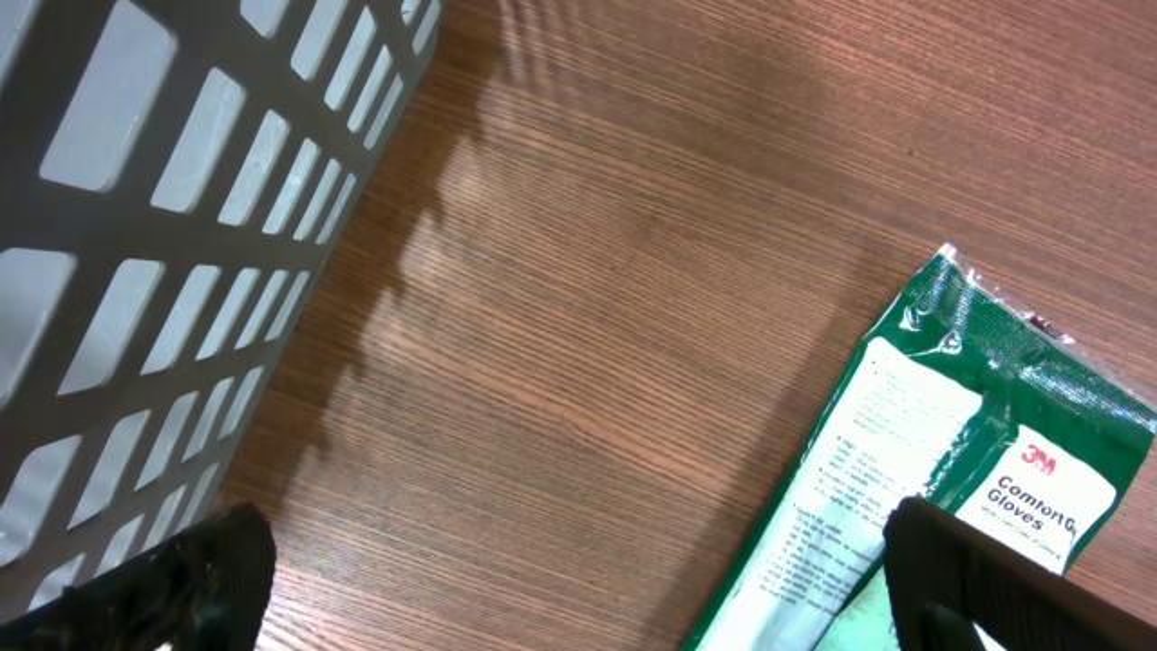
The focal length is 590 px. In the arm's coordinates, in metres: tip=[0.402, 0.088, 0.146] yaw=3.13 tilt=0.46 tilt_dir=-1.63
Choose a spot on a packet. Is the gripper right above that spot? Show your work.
Packet: pixel (973, 418)
Going straight down, the gripper lands at: (568, 407)
Error right in the image ≈ 0.170 m
Error up in the image ≈ -0.002 m
Image right, in the arm's axes = (cos(yaw), sin(yaw)) = (cos(3.13), sin(3.13)) = (-1.000, 0.012)
Image up, in the arm's axes = (-sin(yaw), cos(yaw)) = (-0.012, -1.000)
Move = error right × image right + error up × image up = 0.170 × (-1.000, 0.012) + (-0.002) × (-0.012, -1.000) = (-0.170, 0.004) m
New position = tip + move = (0.402, 0.088) + (-0.170, 0.004) = (0.232, 0.092) m
Distance to move = √((-0.170)² + 0.004²) = 0.170 m
Lined up (within 0.02 m)? 0.170 ≥ 0.02, so no
